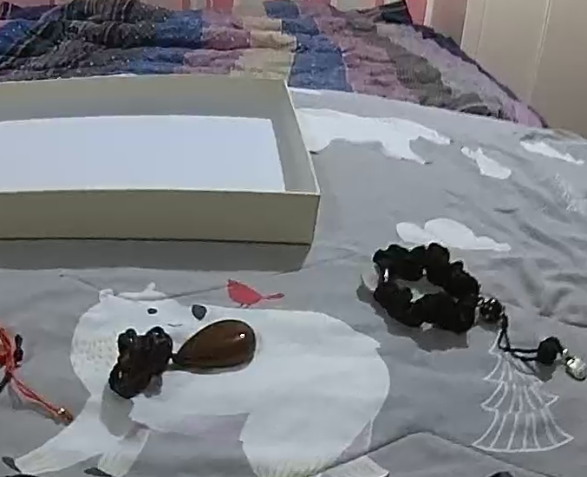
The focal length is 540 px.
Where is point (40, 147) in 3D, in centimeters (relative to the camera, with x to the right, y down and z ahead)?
(-21.3, -8.4, 41.7)

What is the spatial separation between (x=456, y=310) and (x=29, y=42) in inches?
71.81

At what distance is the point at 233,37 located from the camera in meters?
1.732

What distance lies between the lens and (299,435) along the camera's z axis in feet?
0.674

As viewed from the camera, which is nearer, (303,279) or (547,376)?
(547,376)

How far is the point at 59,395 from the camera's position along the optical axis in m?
0.206

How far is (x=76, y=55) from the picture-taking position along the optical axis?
5.146 ft

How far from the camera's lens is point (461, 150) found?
1.597 feet

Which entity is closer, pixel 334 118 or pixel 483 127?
pixel 334 118

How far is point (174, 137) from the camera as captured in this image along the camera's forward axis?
445 mm

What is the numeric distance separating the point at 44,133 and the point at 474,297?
38.3cm

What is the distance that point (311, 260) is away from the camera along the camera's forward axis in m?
0.311

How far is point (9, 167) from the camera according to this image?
38.3 centimetres

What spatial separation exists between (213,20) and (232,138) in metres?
1.902

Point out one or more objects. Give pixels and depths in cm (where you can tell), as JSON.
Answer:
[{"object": "brown pendant", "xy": [218, 346], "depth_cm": 23.4}, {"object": "black bead bracelet", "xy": [426, 285]}]

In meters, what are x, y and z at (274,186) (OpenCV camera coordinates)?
(-0.013, -0.038, 0.385)

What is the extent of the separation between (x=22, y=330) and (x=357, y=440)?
0.168m

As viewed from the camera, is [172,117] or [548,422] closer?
[548,422]
